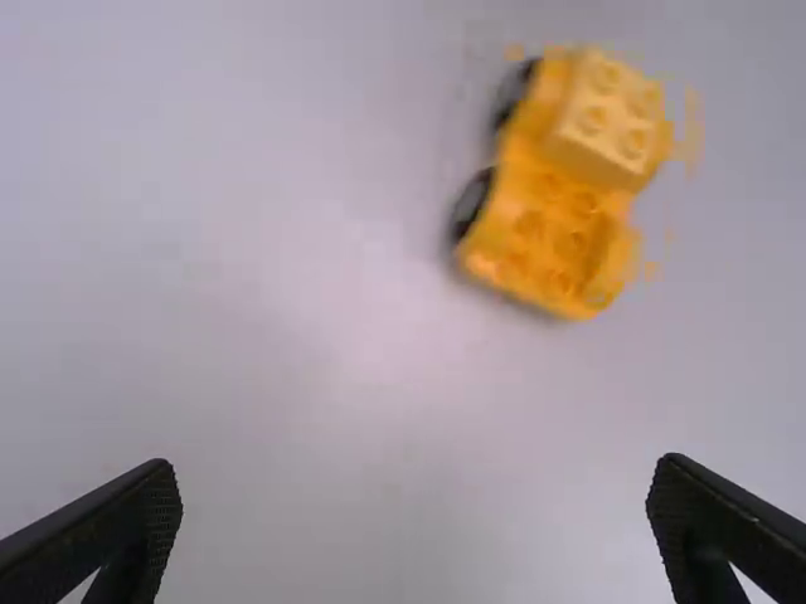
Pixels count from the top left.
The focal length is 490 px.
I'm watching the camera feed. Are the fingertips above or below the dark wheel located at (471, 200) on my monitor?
Below.
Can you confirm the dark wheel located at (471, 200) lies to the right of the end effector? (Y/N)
Y.
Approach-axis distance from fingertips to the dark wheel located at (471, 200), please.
Approx. 3.7in.
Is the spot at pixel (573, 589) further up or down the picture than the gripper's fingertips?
Down.
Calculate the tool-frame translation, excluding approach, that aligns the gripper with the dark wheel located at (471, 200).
Right 0.7in, up 1.3in.
